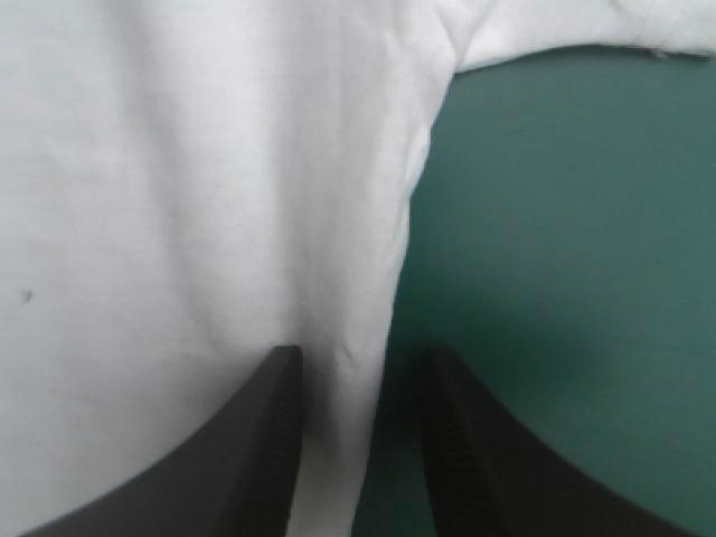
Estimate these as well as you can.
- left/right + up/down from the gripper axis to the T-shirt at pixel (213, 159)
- It's 3.1 cm left and 4.9 cm up.
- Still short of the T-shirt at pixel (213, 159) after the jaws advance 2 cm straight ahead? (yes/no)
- No
